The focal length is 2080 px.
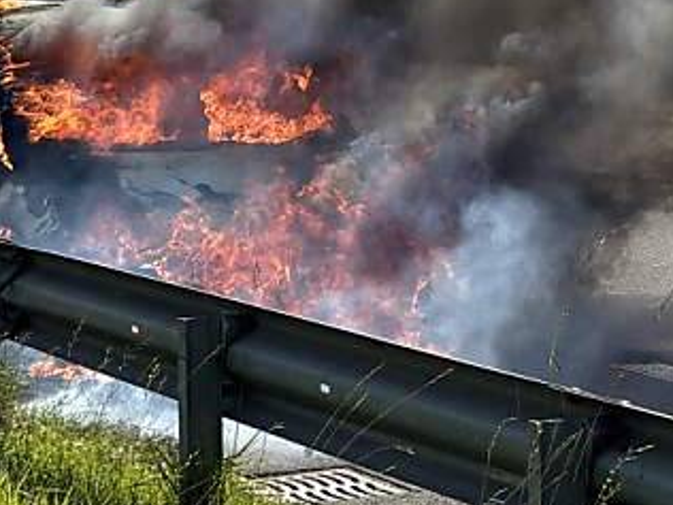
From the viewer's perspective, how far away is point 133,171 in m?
8.17

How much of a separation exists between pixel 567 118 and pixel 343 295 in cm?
166

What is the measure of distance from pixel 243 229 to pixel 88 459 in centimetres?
185

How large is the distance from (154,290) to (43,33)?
2.90 metres

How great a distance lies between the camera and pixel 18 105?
27.9 feet

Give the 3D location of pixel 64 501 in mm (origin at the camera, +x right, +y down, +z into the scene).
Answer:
(-775, 711, 5963)

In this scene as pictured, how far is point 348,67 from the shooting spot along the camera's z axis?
9.06 meters

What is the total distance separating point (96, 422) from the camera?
24.4 ft

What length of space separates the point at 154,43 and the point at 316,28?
81cm

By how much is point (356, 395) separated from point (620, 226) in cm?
510

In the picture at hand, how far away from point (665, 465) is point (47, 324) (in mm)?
2786

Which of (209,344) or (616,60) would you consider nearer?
(209,344)

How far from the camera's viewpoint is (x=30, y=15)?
9008 mm

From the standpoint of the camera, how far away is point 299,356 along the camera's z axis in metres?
5.63

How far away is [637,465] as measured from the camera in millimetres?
4578

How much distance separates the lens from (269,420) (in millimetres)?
5762

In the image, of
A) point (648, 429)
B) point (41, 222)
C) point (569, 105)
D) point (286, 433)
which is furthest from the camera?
point (569, 105)

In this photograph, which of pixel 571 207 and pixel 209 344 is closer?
pixel 209 344

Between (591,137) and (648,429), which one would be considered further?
(591,137)

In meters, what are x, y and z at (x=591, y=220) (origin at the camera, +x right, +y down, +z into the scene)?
(1.23, -0.16, 10.04)

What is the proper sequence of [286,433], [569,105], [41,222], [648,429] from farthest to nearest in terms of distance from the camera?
[569,105], [41,222], [286,433], [648,429]

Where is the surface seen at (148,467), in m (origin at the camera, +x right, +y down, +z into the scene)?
(-0.59, 0.67, 6.50)

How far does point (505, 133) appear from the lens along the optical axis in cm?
960
